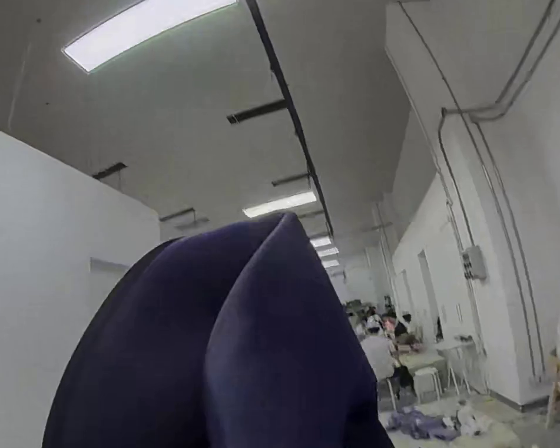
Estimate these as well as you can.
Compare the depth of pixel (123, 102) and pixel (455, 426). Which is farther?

Pixel (123, 102) is farther.

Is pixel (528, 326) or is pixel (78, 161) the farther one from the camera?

The more distant is pixel (78, 161).

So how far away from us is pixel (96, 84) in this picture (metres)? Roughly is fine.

The camera is 4.3 m from pixel (96, 84).

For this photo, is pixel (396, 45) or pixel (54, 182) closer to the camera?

Pretty sure it's pixel (54, 182).

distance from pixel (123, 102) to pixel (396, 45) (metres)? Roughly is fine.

Roughly 4.1 m.

